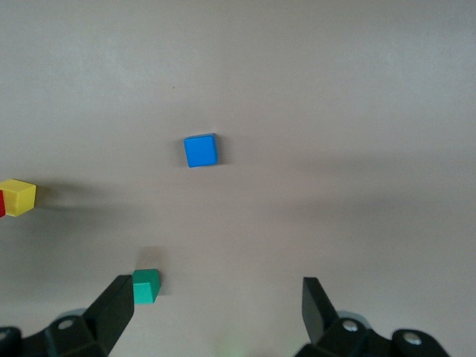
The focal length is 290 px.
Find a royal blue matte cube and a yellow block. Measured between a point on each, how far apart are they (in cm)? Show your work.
Royal blue matte cube: pixel (201, 146), depth ≈ 49.0 cm
Yellow block: pixel (18, 193), depth ≈ 51.5 cm
Gap in the image plane ≈ 34.3 cm
Depth gap = 51.5 - 49.0 = 2.5 cm
Total distance = √(gap in the image plane² + depth gap²) = √(34.3² + 2.5²) = 34.4 cm
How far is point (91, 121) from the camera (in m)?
0.527
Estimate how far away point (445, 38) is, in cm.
49.0
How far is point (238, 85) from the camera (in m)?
0.511
